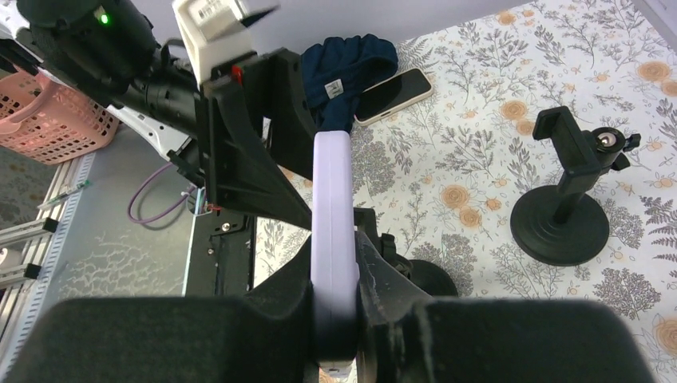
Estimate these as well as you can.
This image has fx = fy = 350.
Q: Can you tell how far pixel (445, 341) is from the camera? (in inches) Format: JSON
A: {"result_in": 1.3}
Q: Pixel (445, 341) from pixel (335, 91), distance? (in inches) Format: JSON
A: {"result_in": 24.6}
Q: Measure how far pixel (234, 86) and pixel (13, 191) are from each other. (in inches) Format: JSON
A: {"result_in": 92.6}
Q: What distance is pixel (187, 254) from the camera at? (in inches) Format: JSON
A: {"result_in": 24.4}
Q: Between pixel (13, 191) and pixel (234, 86), which is further from where the shot was taken? Format: JSON
A: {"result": "pixel (13, 191)"}
Q: Relative to the camera, is pixel (335, 91) nearer than pixel (251, 160)? Format: JSON
A: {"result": false}
